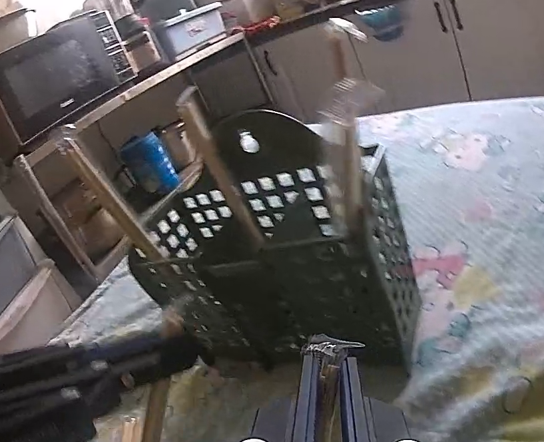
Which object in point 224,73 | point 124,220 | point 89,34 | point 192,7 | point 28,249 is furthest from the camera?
point 224,73

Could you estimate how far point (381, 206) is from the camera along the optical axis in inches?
8.36

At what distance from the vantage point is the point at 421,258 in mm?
315

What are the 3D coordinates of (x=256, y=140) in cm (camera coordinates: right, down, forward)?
(-1.1, -5.4, 26.8)

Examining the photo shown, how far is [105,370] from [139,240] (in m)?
0.152

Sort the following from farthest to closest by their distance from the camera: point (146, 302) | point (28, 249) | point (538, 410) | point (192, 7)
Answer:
point (192, 7)
point (28, 249)
point (146, 302)
point (538, 410)

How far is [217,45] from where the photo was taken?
153.4 cm

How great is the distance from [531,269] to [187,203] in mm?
267

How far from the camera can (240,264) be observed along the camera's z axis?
0.235m

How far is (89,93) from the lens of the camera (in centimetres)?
105.6

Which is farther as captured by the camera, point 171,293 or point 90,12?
point 90,12

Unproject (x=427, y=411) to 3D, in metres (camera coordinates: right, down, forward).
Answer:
(0.086, 0.107, 0.200)

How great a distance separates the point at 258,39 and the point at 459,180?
1.525m

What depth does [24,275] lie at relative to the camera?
0.884 meters

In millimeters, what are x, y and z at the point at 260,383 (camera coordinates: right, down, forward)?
(-10, 115, 276)

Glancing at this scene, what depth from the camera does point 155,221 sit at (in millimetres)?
304

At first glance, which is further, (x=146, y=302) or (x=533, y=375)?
(x=146, y=302)

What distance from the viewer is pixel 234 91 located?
6.133 ft

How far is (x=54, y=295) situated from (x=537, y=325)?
1020 mm

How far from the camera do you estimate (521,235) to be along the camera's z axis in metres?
0.283

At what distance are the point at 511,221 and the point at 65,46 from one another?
1.165 m

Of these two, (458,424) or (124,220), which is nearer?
(458,424)

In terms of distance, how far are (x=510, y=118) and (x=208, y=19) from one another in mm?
1445
